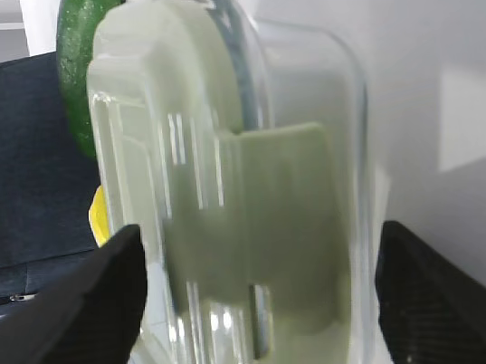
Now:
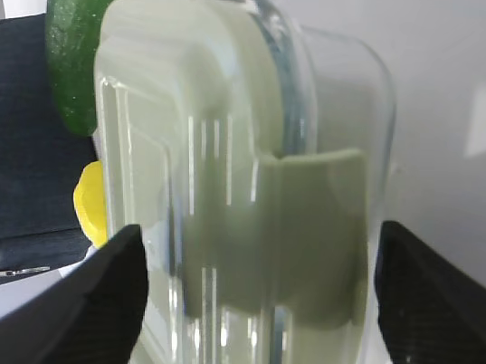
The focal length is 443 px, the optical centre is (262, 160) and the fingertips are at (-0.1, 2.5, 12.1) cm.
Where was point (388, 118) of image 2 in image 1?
[359, 103]
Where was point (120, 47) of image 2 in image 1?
[104, 61]
